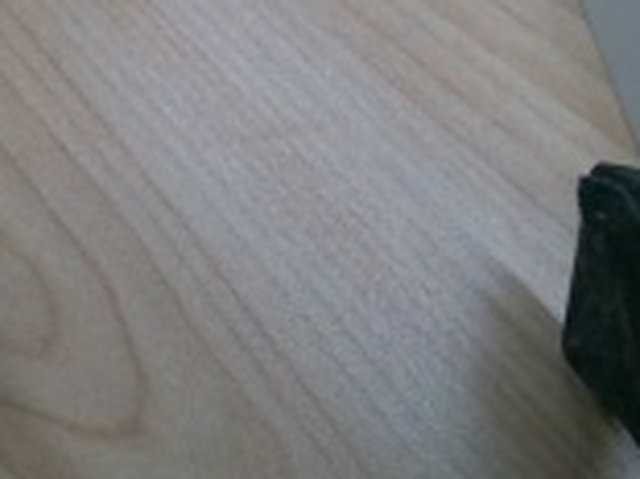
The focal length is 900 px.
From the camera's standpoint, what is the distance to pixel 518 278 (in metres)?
0.12

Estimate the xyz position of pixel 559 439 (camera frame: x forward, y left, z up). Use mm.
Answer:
(109, -26, -22)

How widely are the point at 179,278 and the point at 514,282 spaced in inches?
1.60

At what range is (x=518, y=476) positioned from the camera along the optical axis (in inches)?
4.20

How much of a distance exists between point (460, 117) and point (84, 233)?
5.2 cm

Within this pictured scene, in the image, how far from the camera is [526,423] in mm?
109

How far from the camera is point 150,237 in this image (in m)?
0.11

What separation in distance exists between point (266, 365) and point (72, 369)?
0.02m

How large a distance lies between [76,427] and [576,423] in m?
0.06

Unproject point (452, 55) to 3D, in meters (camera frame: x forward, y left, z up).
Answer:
(0.128, -0.018, 0.026)

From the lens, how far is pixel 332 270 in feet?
0.37

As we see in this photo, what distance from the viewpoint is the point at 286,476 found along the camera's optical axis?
3.99 inches

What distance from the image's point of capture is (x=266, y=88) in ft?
0.40

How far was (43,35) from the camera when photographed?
0.12 m

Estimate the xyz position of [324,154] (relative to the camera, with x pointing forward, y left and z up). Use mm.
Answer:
(119, 0, 11)

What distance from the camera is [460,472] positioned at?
0.10 meters
